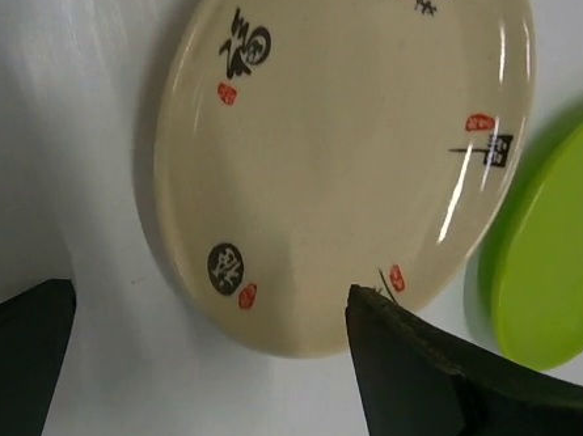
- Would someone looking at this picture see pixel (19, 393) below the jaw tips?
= yes
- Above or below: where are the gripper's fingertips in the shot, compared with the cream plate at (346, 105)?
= below
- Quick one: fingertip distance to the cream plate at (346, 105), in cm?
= 8.2
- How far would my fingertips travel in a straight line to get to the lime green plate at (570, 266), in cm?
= 24.1
